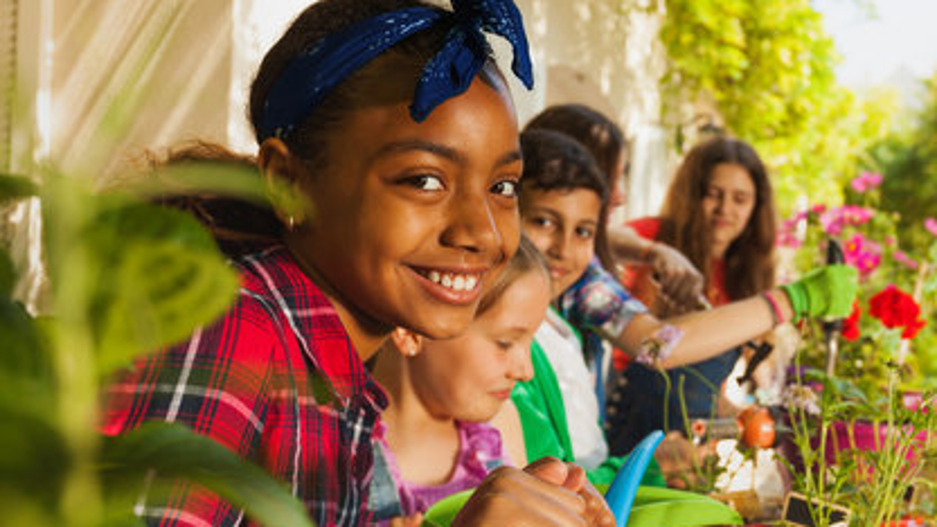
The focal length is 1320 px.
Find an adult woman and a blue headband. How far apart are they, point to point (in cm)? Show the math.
Adult woman: at (726, 264), depth ≈ 256.7 cm
Blue headband: at (393, 30), depth ≈ 88.6 cm
Offset across the image ≈ 41.5 cm
Depth offset = 256.7 - 88.6 = 168.1 cm
Total distance = √(offset across the image² + depth offset²) = √(41.5² + 168.1²) = 173.1 cm
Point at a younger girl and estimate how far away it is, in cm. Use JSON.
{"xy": [474, 399], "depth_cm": 124.3}
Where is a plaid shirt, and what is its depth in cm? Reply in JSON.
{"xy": [271, 424], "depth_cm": 81.0}
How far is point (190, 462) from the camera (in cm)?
44.0
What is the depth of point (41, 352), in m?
0.429
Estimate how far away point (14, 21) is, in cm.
174.4
